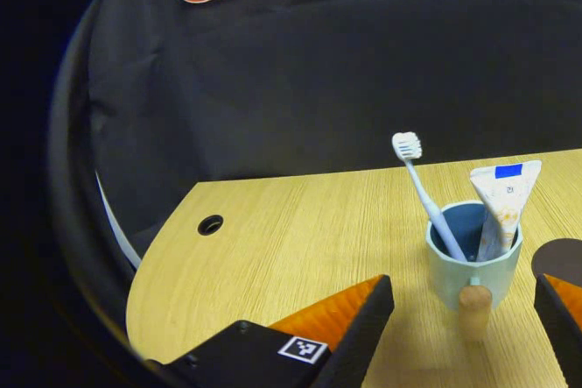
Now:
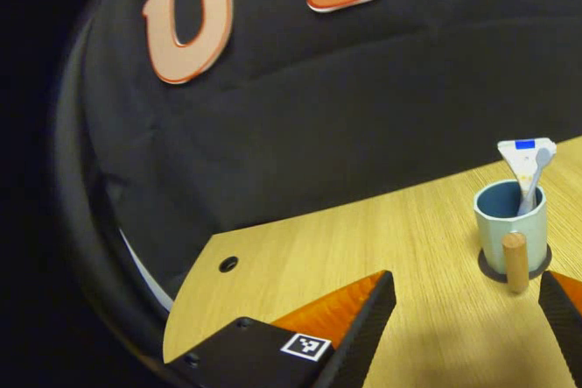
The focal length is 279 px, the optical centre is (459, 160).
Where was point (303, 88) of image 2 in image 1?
[383, 16]
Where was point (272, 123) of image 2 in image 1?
[343, 41]
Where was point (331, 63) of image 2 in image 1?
[415, 2]
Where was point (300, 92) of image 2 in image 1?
[379, 19]
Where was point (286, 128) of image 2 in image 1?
[355, 48]
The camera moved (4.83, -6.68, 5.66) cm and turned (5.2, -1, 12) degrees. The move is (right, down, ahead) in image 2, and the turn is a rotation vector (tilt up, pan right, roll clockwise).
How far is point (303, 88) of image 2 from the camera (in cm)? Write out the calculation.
Same point in image 1: (383, 16)
Lens distortion: too large to triangulate
Depth ≈ 28.5 cm
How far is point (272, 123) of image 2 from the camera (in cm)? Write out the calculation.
Same point in image 1: (343, 41)
Lens distortion: too large to triangulate
Depth ≈ 29.5 cm
